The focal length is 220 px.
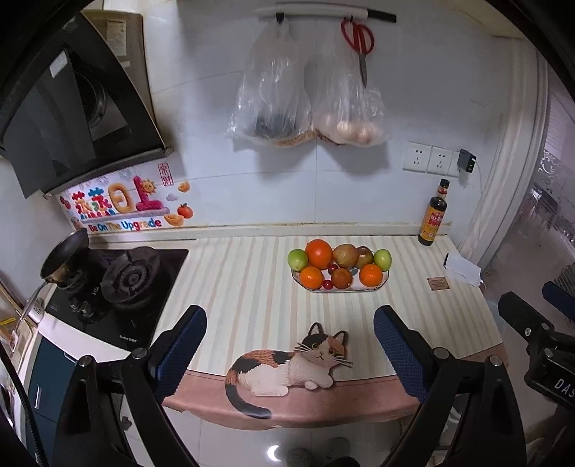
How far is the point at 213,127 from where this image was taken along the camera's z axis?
1.691ft

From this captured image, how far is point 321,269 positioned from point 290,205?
0.226m

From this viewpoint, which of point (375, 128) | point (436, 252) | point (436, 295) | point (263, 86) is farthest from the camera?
point (436, 252)

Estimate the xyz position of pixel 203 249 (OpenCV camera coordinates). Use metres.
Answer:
(-0.296, 0.016, 0.724)

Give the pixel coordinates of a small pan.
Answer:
(64,256)

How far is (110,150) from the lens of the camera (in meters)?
0.447

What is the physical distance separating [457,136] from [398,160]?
23.5 cm

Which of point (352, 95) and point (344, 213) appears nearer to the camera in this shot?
point (352, 95)

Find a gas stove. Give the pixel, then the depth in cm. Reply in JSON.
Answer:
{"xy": [122, 283], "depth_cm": 57.7}

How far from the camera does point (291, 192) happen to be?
2.156 ft

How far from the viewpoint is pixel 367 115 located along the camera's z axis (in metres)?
0.401

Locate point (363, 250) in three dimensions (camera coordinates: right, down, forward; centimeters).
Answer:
(20.9, 1.7, 59.7)

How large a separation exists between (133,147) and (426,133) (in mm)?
830

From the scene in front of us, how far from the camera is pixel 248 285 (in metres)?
0.604

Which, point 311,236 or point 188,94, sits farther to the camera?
point 311,236

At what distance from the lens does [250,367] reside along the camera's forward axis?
42.9cm

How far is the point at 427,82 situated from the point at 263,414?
0.891 m

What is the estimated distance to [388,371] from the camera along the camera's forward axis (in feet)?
1.302

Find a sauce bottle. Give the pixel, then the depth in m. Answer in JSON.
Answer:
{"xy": [434, 215], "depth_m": 0.608}

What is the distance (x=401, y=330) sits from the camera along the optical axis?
86 mm

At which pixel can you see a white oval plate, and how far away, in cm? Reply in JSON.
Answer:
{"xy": [383, 280], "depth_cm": 56.2}
